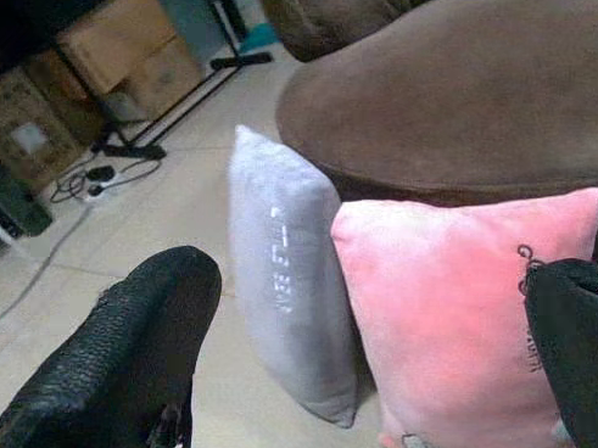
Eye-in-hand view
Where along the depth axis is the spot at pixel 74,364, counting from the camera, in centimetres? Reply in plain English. Around 6.2 cm.
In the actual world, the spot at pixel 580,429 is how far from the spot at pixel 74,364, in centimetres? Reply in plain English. That's roughly 7.7 cm.
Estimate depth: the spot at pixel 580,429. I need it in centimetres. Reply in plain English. 7.8 cm from the camera.
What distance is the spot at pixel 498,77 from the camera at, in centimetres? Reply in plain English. Its depth is about 52.3 cm.
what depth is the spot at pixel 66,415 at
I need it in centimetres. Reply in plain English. The camera is 5.7 cm from the spot at pixel 66,415.
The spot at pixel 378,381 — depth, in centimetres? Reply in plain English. Approximately 59.6 cm.
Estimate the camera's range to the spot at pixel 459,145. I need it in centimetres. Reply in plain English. Close to 50.7 cm.
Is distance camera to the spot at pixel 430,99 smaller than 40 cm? no
